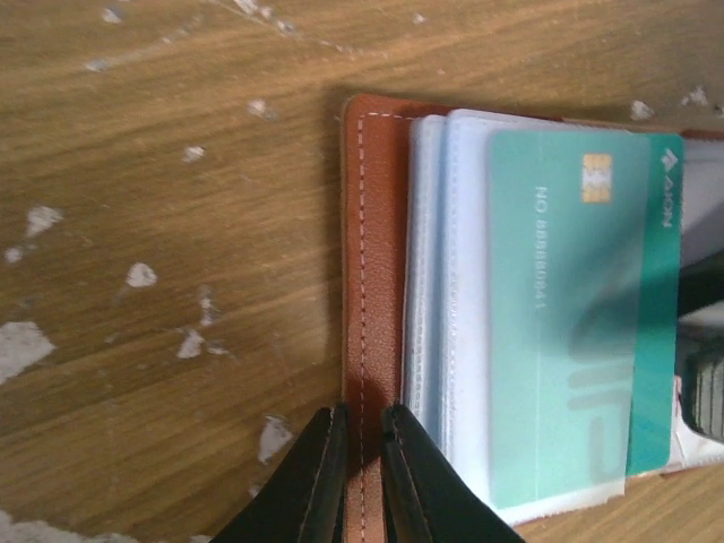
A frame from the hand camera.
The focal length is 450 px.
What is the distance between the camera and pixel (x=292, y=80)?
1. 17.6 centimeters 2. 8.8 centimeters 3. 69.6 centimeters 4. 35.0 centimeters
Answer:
2
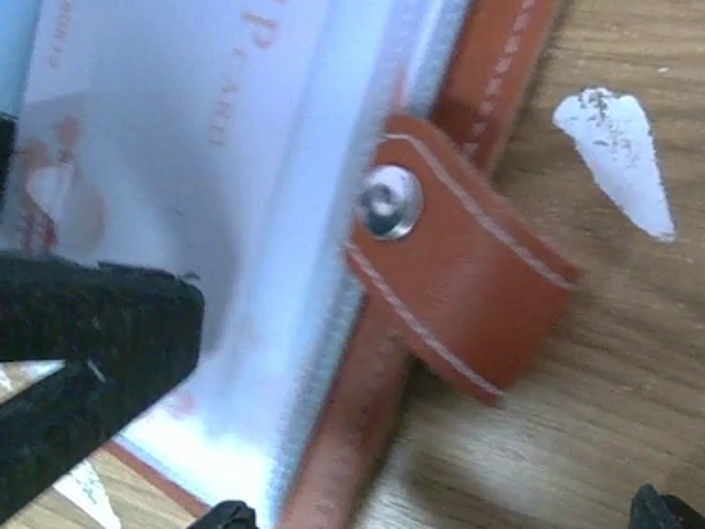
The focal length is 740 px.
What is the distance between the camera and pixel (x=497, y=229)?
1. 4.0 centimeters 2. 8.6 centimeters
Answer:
2
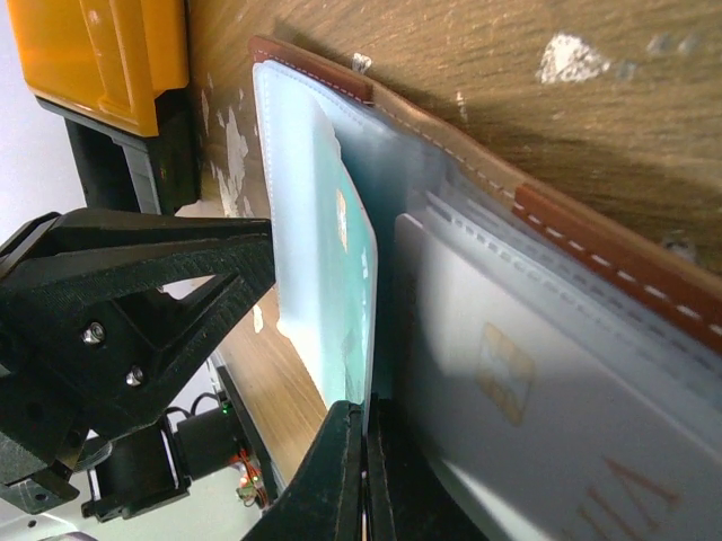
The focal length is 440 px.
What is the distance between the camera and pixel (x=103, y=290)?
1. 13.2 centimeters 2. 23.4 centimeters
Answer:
1
